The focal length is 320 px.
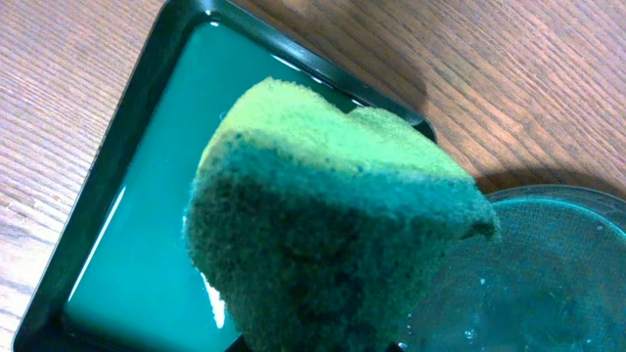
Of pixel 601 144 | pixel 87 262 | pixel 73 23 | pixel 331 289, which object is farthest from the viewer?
pixel 601 144

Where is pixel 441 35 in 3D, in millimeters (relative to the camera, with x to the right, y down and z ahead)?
(94, -105, 236)

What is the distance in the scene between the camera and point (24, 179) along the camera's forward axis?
219 millimetres

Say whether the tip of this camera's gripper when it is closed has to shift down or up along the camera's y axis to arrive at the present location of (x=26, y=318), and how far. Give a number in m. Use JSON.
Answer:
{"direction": "down", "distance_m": 0.058}

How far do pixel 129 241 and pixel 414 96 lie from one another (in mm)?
240

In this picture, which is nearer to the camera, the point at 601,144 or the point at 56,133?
the point at 56,133

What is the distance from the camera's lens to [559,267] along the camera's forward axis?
282 mm

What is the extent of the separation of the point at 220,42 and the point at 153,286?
7.43 inches

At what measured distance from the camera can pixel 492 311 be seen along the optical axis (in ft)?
0.925

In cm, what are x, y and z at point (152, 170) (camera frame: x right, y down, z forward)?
(-11.7, -0.4, 22.7)

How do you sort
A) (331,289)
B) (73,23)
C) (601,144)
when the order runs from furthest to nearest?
(601,144) → (73,23) → (331,289)

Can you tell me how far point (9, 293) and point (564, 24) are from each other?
18.49 inches

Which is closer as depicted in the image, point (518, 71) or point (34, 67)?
point (34, 67)

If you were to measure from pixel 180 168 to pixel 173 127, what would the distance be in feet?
0.097

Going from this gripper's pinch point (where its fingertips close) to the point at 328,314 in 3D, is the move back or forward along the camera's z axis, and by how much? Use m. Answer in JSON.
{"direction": "back", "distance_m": 0.029}

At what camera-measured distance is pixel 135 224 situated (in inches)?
9.15

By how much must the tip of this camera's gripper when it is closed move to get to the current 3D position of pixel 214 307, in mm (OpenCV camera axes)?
(-79, 71, 157)

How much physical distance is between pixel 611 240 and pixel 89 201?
0.421 m

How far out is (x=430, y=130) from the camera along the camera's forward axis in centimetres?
20.6

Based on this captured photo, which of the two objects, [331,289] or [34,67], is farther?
[34,67]

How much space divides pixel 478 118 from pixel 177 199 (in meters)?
0.241

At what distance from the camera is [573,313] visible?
11.57 inches

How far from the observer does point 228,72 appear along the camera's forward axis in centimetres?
22.1

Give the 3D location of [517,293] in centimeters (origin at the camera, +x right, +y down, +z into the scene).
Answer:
(18.2, 10.5, 28.2)

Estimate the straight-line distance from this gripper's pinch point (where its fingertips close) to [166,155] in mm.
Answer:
175

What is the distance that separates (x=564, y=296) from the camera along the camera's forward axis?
0.289 metres

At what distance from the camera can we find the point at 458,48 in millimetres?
239
